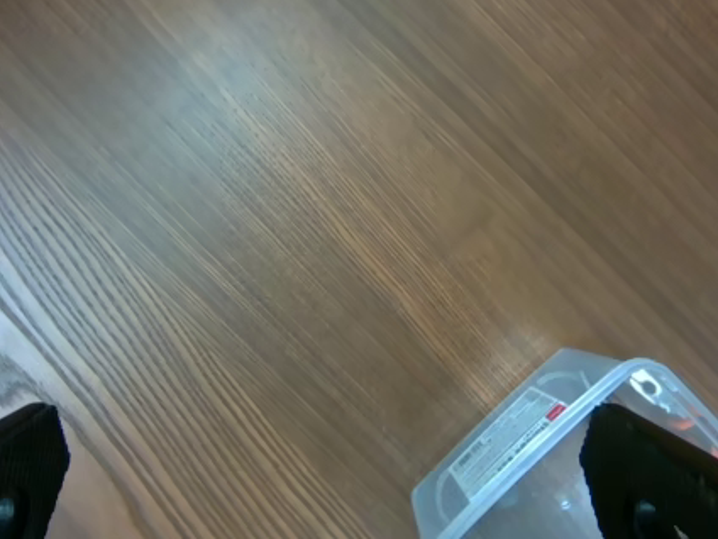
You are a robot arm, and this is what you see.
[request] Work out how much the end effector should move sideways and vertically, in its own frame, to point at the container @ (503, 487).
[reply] 9.5 centimeters to the right, 18.3 centimeters down.
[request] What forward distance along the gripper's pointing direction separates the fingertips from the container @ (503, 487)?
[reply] 13.8 centimeters.
